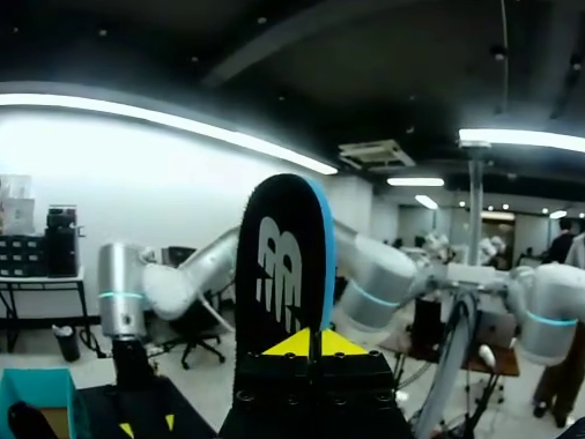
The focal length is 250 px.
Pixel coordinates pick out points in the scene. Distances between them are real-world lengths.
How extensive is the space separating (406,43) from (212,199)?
3.147m

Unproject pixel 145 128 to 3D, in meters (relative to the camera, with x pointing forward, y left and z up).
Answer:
(2.568, 1.908, 1.180)

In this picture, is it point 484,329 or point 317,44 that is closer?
point 484,329

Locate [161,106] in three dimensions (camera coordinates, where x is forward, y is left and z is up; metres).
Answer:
(2.376, 1.579, 1.345)

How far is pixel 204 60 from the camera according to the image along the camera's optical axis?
2436mm

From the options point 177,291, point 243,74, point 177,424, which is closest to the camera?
point 177,291

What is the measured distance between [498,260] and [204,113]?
294.85 inches

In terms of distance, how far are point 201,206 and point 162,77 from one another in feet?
6.022

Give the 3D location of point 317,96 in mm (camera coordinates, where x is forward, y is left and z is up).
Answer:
(3385, -335, 1888)

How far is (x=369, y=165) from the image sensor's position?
14.513ft

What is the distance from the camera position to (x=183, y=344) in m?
2.170

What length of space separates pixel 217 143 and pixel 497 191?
6.697 meters

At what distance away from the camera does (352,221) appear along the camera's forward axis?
527.3 centimetres

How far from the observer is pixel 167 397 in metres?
0.572

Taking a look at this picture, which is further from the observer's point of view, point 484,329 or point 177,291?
point 484,329

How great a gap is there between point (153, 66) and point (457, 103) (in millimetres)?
4041

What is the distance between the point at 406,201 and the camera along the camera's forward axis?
245.93 inches

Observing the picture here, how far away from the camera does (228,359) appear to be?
204.5 cm

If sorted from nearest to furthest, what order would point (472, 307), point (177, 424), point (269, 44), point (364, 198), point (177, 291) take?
1. point (177, 291)
2. point (177, 424)
3. point (472, 307)
4. point (269, 44)
5. point (364, 198)

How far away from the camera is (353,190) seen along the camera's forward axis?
525.3cm

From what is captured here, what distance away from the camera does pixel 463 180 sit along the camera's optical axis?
15.932 feet

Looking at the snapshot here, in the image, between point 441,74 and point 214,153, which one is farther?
point 214,153

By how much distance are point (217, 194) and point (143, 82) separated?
75.79 inches
